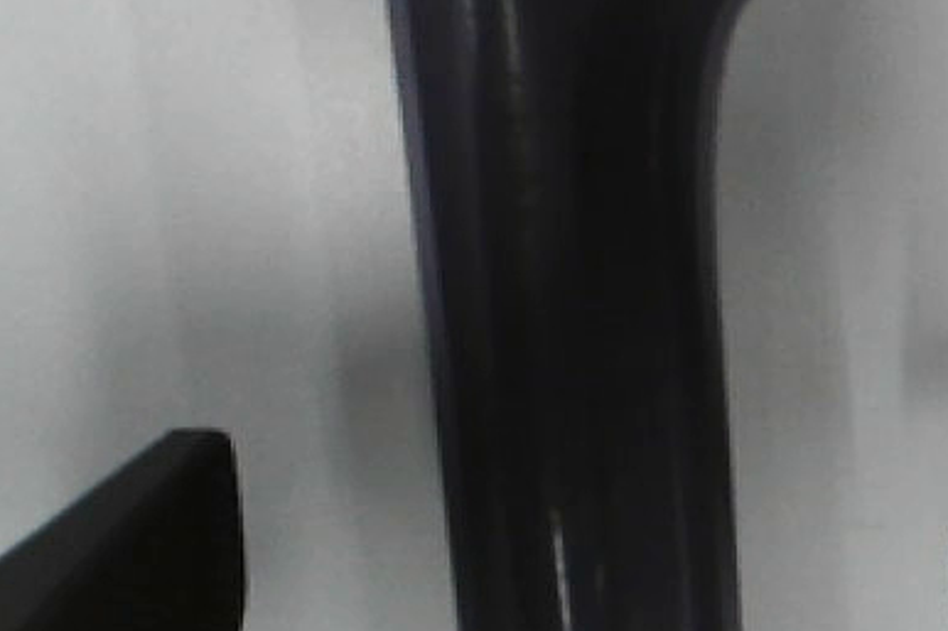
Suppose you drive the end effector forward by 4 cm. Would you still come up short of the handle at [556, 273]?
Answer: no
